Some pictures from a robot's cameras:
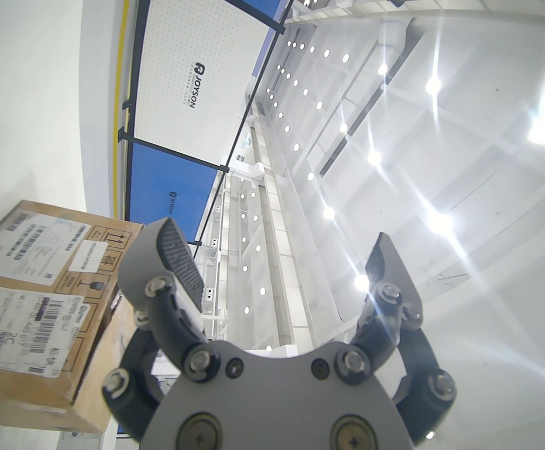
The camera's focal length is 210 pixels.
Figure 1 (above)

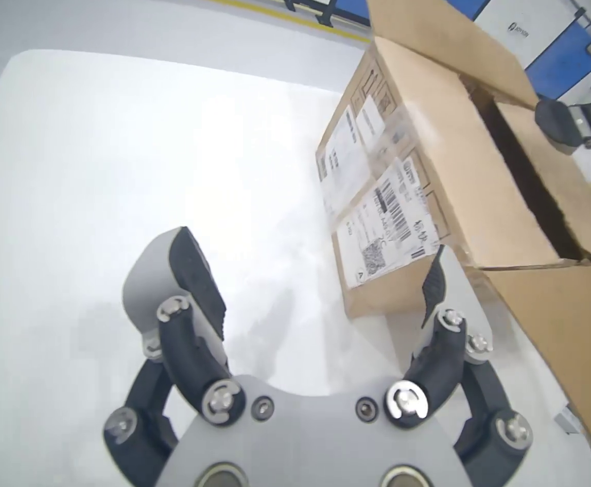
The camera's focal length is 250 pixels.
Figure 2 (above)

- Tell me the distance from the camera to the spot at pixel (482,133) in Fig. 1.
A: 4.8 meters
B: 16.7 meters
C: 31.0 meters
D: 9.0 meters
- A
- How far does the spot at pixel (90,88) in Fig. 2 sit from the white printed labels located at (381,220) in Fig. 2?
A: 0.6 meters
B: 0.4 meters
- B
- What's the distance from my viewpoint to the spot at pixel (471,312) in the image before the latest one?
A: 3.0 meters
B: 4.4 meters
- B
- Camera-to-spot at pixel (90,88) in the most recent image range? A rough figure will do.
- 0.3 meters
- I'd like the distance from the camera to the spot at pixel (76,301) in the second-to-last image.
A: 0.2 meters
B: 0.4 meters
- A
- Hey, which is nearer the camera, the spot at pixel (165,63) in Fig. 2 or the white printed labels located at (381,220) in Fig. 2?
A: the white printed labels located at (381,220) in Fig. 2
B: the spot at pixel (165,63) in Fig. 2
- A
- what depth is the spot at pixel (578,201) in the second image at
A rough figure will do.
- 0.2 meters
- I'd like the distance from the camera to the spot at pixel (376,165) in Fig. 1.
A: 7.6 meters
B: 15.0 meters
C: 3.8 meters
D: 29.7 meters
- A
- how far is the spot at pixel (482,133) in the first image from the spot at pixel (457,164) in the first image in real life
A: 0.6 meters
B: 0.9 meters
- B
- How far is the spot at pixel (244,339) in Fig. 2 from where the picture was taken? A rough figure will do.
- 0.2 meters
